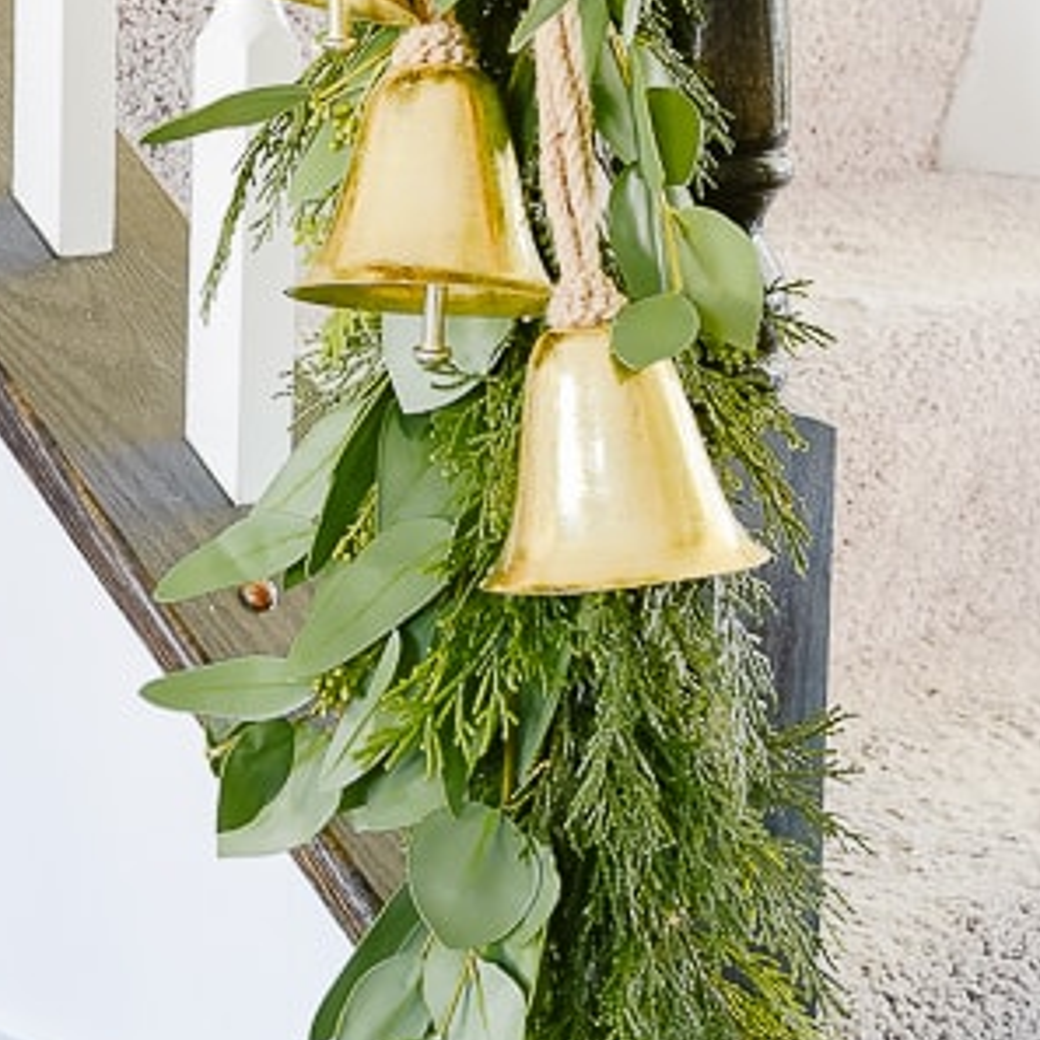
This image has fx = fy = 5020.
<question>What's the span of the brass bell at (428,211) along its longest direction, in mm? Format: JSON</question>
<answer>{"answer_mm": 108}</answer>
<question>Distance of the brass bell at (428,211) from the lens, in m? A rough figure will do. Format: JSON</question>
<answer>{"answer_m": 1.78}</answer>
